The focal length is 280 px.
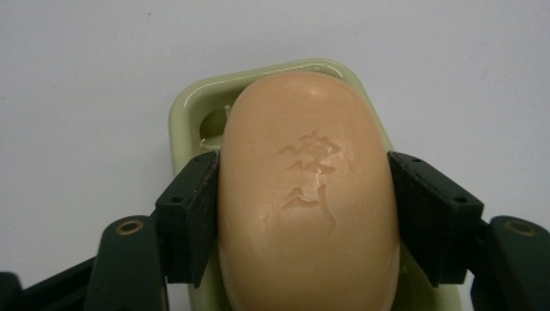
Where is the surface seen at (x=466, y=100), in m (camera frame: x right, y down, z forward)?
(0.108, -0.031, 0.158)

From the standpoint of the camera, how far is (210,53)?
170mm

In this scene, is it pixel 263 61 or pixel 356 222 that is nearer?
pixel 356 222

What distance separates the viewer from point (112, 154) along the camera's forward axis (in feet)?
0.471

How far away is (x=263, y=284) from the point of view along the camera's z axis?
0.234 ft

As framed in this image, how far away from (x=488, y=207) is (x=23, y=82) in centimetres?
25.7

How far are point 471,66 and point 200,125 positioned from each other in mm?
162

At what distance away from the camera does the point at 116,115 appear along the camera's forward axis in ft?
0.500

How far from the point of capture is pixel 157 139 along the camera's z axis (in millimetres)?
147

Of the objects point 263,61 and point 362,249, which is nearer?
point 362,249

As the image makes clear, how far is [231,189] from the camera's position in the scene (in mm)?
81

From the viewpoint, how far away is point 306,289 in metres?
0.070

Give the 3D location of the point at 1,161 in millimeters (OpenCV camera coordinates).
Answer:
(-138, 3, 142)

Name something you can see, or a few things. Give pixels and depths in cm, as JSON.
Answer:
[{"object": "soap bar", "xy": [308, 195], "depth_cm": 7.5}, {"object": "pale green soap dish", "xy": [188, 113], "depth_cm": 11.8}, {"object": "white table sheet", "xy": [77, 78], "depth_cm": 16.2}]

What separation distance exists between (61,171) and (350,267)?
14.5 cm

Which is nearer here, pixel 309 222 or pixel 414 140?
pixel 309 222

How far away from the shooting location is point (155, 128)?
150mm

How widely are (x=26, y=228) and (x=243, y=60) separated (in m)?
0.138
